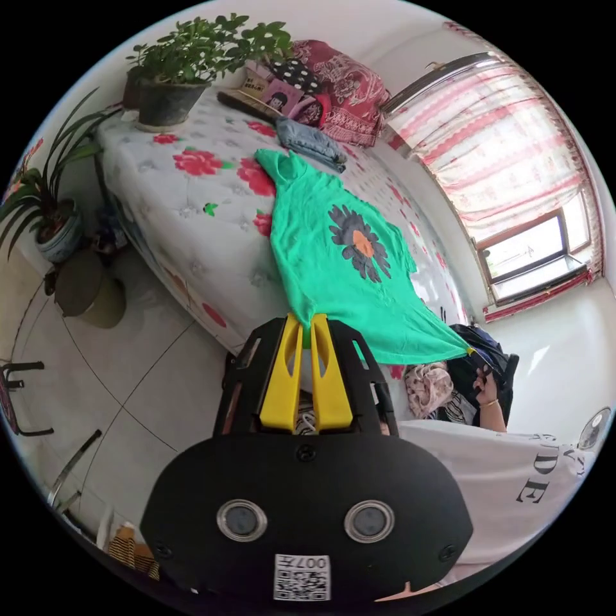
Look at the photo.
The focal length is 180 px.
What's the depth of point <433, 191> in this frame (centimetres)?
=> Close to 146.0 centimetres.
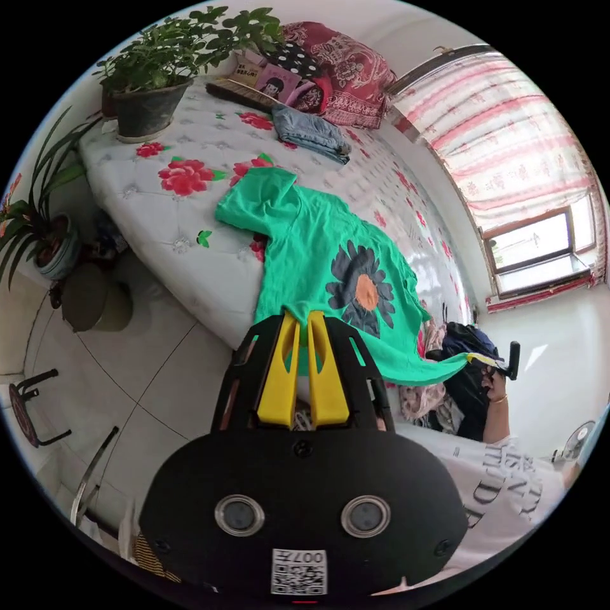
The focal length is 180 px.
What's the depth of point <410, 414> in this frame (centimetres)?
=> Close to 55.3 centimetres.
